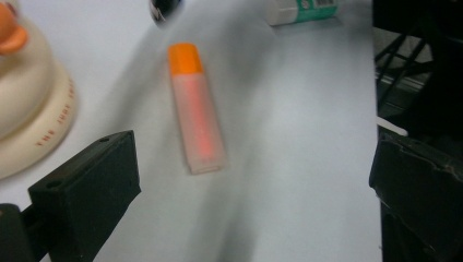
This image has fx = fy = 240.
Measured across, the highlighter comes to 2.8 centimeters.
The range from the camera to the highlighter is 17.5 centimeters.
